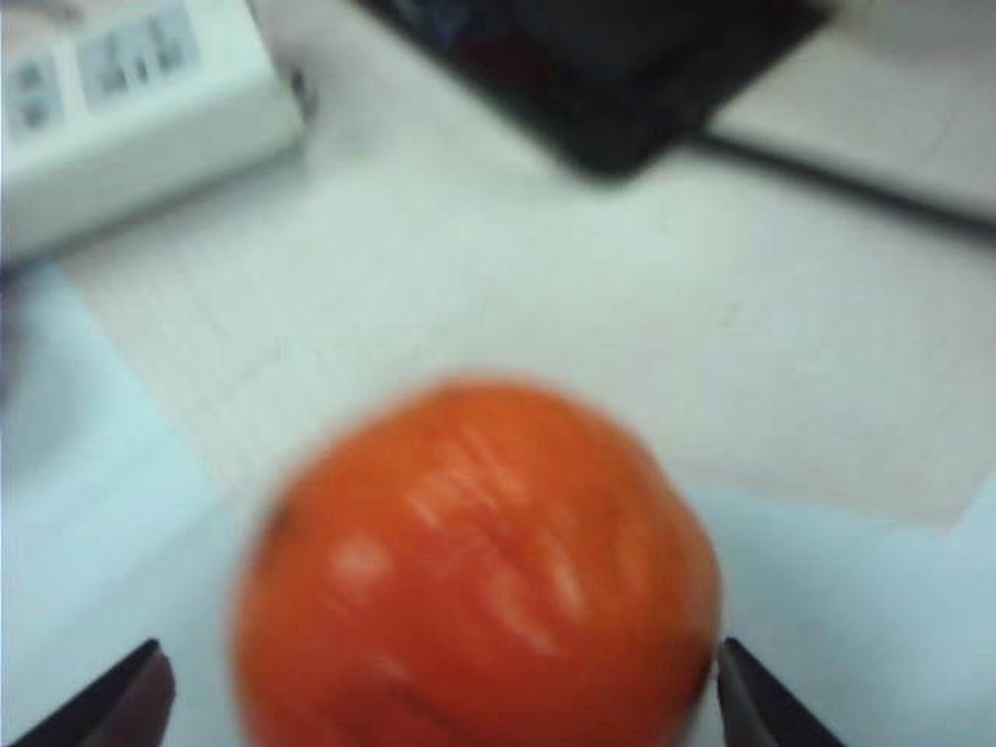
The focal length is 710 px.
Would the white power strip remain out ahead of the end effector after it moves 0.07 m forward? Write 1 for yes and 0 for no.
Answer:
1
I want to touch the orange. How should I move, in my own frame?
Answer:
0.006 m right, then 0.012 m up, then 0.002 m forward.
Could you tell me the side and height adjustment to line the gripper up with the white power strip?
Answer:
0.094 m left, then 0.042 m up.
